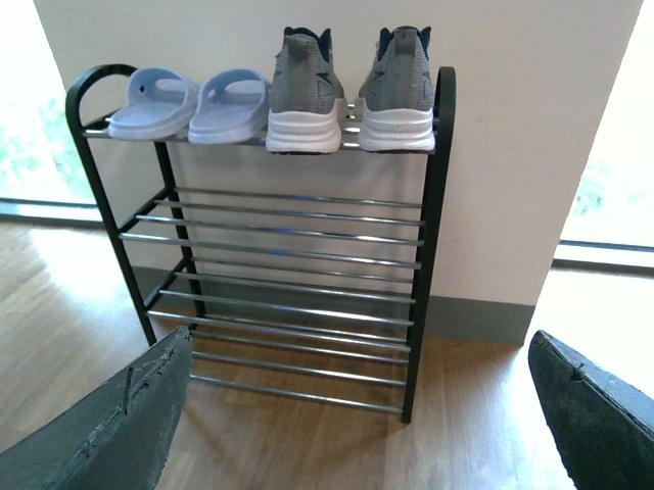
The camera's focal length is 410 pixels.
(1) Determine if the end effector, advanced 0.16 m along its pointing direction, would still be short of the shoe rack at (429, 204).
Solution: Yes.
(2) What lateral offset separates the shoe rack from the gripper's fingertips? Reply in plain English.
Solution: Roughly 0.116 m to the right for the shoe rack.
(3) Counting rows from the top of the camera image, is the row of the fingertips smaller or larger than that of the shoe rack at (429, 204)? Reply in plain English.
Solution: The row number is larger for the fingertips.
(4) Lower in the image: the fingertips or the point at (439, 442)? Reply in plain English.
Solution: In the image, the point at (439, 442) appears lower than the fingertips.
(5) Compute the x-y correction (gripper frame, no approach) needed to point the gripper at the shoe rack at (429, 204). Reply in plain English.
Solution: Aligning the claw with the shoe rack at (429, 204) in the tool frame takes 0.116 m to the right and 0.132 m down.
